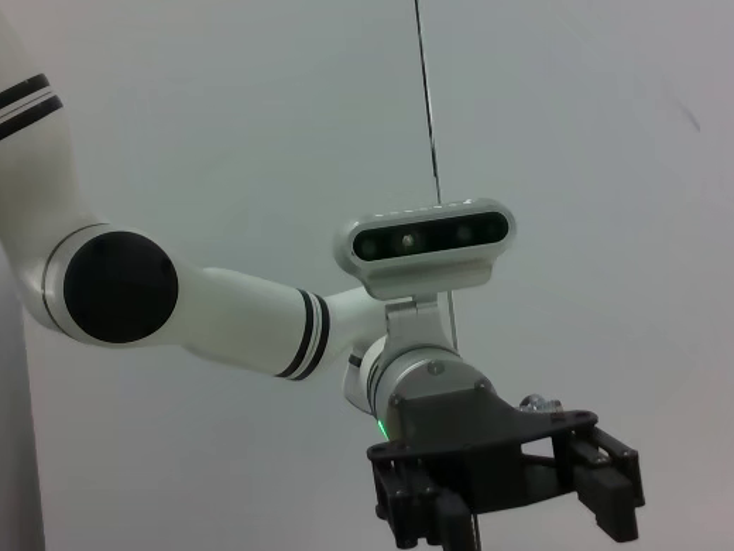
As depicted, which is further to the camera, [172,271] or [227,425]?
[227,425]

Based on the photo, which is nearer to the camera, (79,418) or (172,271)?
(172,271)

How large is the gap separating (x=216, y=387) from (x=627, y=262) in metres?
0.407

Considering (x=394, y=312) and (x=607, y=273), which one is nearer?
(x=394, y=312)

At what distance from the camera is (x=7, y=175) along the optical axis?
44.5cm

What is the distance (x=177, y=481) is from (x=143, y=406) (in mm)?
79

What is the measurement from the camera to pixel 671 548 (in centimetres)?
81.2

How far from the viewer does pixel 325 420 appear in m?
0.820

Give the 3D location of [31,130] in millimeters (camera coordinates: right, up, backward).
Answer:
(-176, 76, -448)

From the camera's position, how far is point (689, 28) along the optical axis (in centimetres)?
80.4

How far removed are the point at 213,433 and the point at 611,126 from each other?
0.476m

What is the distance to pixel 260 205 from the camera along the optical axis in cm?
81.5

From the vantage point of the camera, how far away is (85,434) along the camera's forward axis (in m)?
0.825

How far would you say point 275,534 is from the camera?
0.822 meters

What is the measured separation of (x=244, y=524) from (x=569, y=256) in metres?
0.400

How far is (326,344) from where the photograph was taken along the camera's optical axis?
0.557m

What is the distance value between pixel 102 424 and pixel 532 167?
0.479 m

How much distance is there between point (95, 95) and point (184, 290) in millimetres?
394

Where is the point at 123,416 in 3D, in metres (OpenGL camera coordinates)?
(-0.234, -0.135, -0.823)

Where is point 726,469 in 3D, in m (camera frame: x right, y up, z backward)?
(0.332, -0.179, -0.810)

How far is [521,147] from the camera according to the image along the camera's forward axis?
0.811 m
